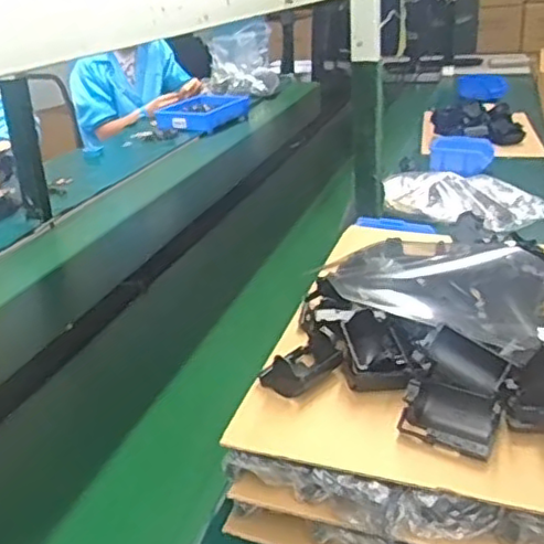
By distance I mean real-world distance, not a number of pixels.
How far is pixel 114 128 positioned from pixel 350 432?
1973mm

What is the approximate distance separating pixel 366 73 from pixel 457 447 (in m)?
0.668

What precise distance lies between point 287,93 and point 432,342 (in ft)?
7.318

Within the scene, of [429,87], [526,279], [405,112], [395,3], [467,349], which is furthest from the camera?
[429,87]

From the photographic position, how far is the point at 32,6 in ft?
1.089

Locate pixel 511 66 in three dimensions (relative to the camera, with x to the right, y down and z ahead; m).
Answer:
(0.932, -0.803, 2.732)

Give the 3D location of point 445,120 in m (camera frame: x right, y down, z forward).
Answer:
(0.431, -0.379, 1.742)

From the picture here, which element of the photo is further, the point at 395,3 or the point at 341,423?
the point at 395,3

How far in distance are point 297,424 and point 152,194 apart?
166.4 centimetres

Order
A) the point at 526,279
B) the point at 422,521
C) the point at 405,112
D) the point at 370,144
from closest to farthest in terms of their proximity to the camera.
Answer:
the point at 422,521 → the point at 526,279 → the point at 370,144 → the point at 405,112

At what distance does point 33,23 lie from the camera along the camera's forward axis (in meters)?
0.334

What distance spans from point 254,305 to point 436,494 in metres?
0.421

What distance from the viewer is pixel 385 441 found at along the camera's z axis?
572 mm

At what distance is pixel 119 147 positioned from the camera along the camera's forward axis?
1.956 m

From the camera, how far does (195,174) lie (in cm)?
220.0

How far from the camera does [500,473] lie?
0.533 metres

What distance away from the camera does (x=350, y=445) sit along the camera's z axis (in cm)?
56.5

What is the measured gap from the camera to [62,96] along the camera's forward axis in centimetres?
277.7

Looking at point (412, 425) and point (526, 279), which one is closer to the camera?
point (412, 425)

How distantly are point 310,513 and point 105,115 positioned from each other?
2.067 metres

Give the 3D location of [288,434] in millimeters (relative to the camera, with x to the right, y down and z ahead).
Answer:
(13, 133, 570)

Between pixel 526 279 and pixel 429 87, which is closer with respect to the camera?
pixel 526 279

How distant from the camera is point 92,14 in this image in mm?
377
